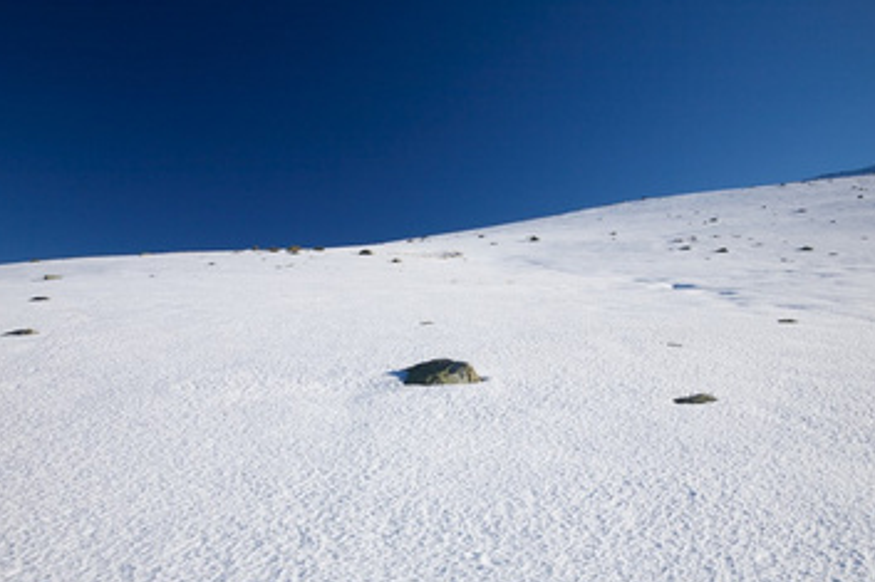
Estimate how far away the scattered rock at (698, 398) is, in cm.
268.0
